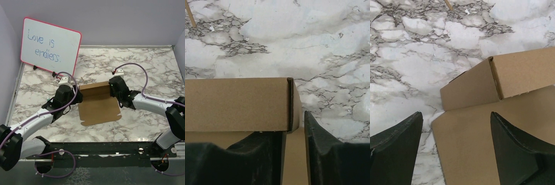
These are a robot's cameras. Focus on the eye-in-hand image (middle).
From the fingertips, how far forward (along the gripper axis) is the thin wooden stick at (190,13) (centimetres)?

16.5 cm.

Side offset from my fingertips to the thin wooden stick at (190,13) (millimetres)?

157 mm to the left.

